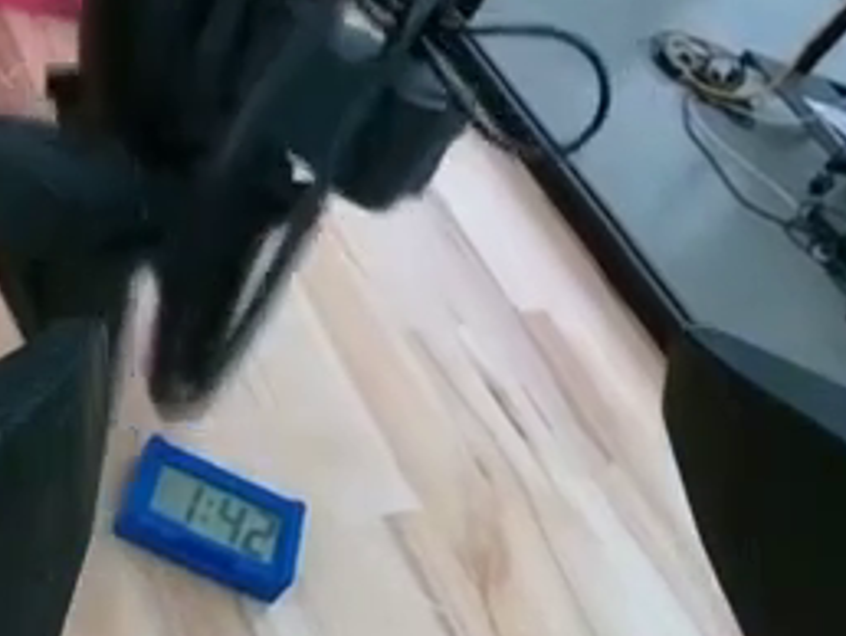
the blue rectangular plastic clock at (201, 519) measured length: 62 millimetres.
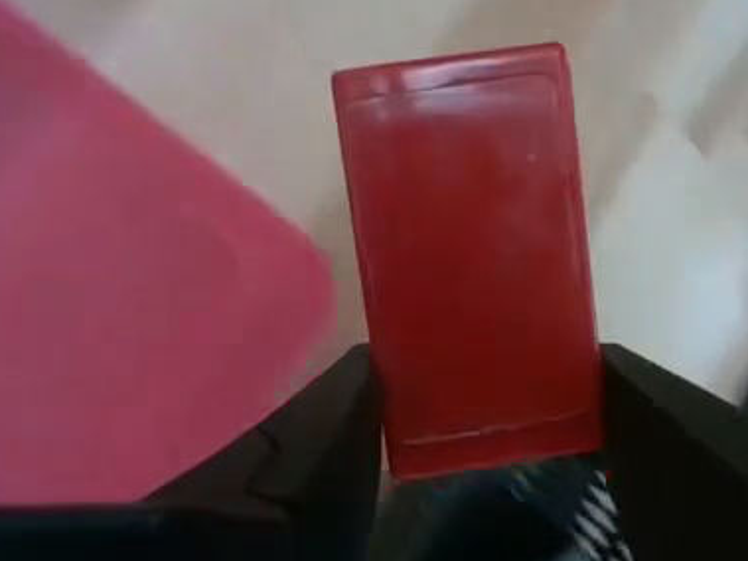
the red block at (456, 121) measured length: 63 millimetres.
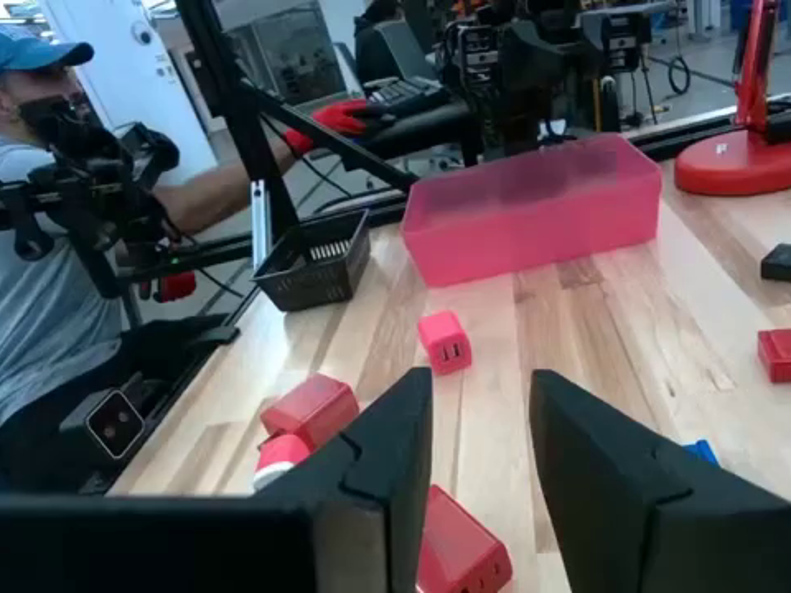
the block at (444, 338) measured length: 47 millimetres.
